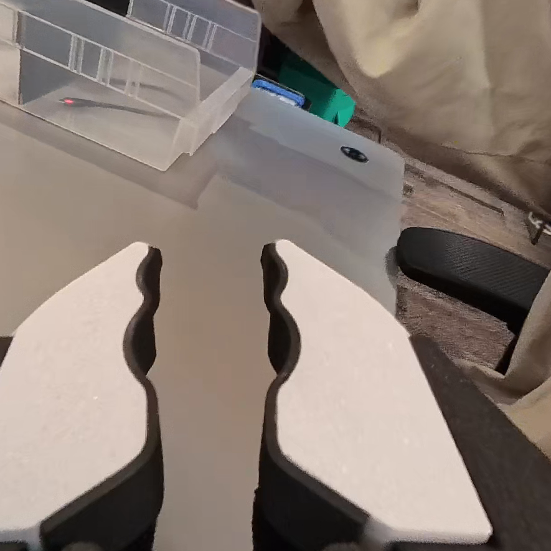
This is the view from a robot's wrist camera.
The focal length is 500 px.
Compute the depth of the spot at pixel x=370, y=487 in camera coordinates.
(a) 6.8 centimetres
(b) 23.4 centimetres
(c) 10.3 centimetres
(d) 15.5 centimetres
(a) 6.8 centimetres
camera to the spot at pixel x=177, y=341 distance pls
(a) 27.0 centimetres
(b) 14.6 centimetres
(a) 27.0 centimetres
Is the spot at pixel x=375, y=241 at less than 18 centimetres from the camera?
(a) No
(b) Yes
(a) No
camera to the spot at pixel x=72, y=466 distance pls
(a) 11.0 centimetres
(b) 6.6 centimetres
(b) 6.6 centimetres
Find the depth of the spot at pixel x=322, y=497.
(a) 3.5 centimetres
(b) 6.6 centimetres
(b) 6.6 centimetres
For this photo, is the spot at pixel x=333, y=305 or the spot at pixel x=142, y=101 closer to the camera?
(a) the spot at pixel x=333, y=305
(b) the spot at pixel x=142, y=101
(a) the spot at pixel x=333, y=305
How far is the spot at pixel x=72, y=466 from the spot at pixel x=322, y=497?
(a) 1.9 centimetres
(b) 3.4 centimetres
(b) 3.4 centimetres
